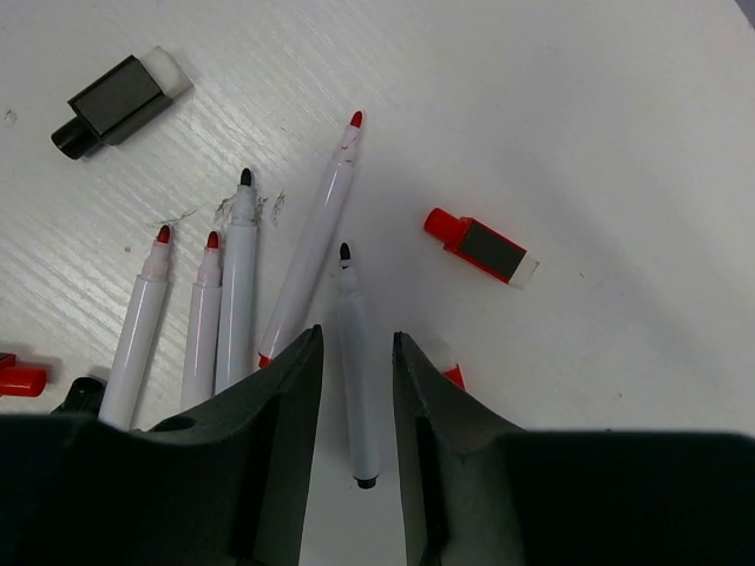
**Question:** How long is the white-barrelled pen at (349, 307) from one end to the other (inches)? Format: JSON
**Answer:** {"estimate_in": 4}

